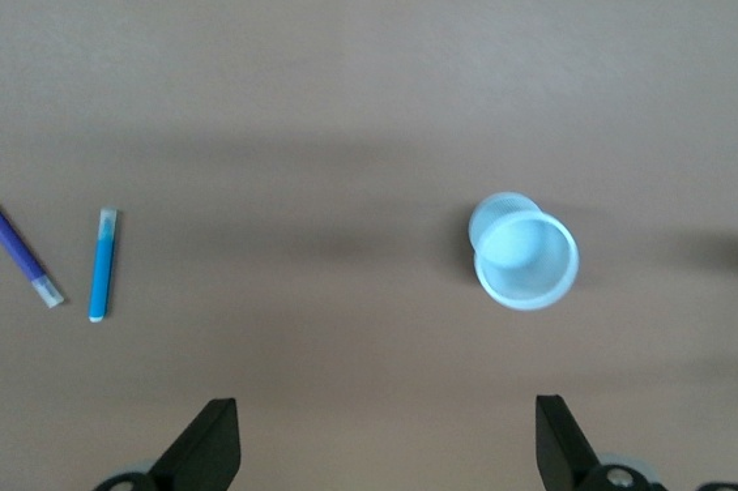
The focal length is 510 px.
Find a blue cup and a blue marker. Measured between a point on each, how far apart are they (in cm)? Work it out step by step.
Blue cup: pixel (524, 252), depth ≈ 54.5 cm
Blue marker: pixel (102, 263), depth ≈ 55.0 cm
Offset across the image ≈ 46.1 cm
Depth offset = 55.0 - 54.5 = 0.5 cm
Distance = √(offset across the image² + depth offset²) = √(46.1² + 0.5²) = 46.1 cm
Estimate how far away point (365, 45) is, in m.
0.501
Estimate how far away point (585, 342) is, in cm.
57.5
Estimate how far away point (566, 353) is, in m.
0.578
